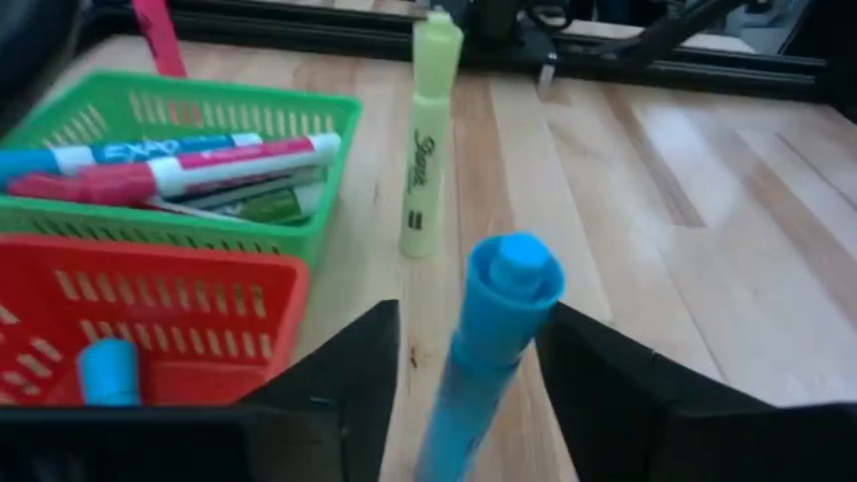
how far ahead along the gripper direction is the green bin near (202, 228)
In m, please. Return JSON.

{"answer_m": 0.059}

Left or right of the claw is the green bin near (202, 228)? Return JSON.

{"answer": "left"}

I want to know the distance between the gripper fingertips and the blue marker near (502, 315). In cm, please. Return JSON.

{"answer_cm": 3.2}

